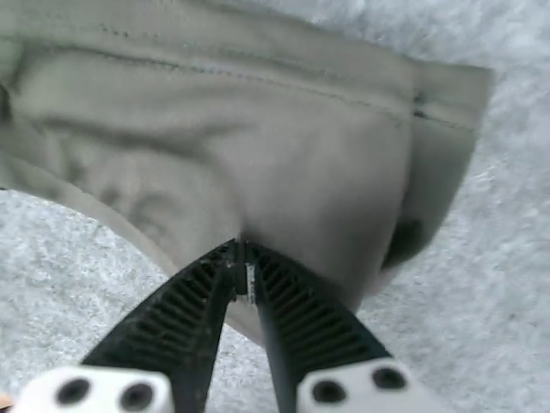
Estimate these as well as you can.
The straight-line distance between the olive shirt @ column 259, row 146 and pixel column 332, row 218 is 0.04 metres.
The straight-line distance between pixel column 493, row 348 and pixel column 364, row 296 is 0.07 metres.
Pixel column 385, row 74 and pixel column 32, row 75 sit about 0.12 metres from each other.
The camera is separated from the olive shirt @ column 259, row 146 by 0.14 metres.
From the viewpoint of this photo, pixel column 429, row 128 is 0.13 metres away.
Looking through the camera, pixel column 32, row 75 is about 0.14 metres away.
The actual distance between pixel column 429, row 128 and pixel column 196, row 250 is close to 0.10 metres.
